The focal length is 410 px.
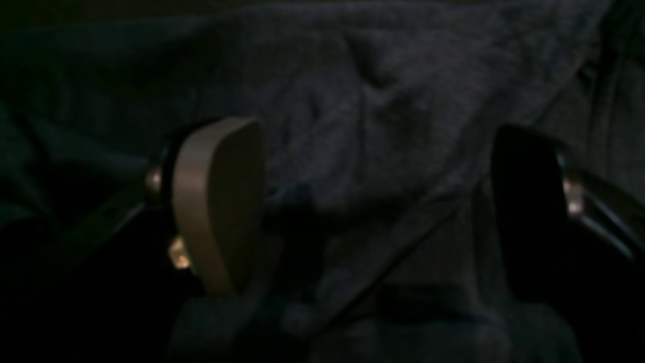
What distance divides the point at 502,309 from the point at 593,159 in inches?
2.74

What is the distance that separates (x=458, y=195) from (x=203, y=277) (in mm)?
110

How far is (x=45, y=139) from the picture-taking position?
207 mm

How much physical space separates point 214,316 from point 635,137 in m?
0.19

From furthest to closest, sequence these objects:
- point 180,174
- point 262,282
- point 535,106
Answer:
1. point 262,282
2. point 535,106
3. point 180,174

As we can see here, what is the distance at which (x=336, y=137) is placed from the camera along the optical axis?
175mm

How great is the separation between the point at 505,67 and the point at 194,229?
13.1cm

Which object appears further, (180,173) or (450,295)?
(450,295)

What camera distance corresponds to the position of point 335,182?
0.17 m

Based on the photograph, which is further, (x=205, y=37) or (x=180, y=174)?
(x=205, y=37)

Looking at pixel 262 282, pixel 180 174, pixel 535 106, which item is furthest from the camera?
pixel 262 282

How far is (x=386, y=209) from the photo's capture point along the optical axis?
167mm

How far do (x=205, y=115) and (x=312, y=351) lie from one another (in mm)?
115

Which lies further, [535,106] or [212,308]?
[212,308]

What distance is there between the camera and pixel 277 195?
0.18 metres

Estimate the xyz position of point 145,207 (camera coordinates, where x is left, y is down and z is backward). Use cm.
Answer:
(2.9, 0.4, -7.2)

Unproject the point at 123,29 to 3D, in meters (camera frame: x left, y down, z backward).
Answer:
(0.090, -0.070, -0.201)

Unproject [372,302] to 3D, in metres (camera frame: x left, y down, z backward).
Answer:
(-0.021, 0.051, -0.169)

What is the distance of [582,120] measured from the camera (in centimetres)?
15.0

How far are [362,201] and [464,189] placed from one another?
4.2 cm

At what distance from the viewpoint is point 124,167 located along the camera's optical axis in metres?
0.20

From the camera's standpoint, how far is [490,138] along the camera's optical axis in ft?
0.51

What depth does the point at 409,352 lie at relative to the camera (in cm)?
16.4
